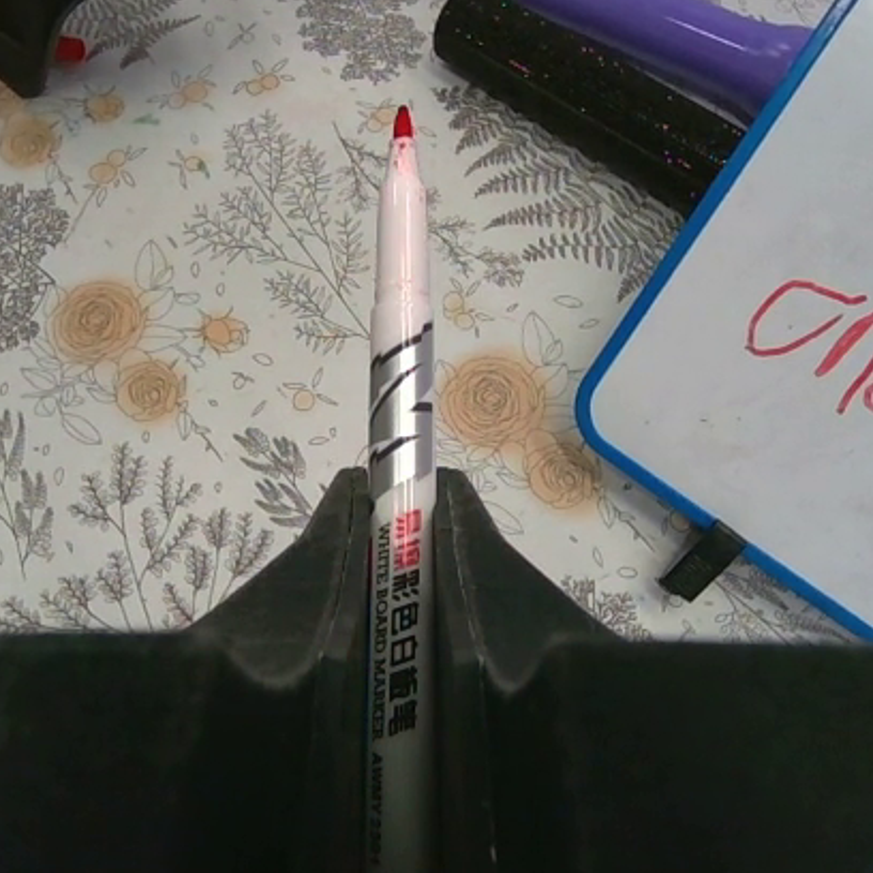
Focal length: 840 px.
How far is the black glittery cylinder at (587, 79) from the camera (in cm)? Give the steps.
Real size ≈ 4.3 cm
Endpoints: (555, 133), (608, 47)
Size in the image = √((608 - 555)² + (133 - 47)²) = 101 px
Depth = focal length · real size / size in the image = 840 · 4.3 / 101 = 35.8 cm
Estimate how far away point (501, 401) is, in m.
0.34
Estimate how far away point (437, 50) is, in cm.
39.8
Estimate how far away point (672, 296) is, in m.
0.30
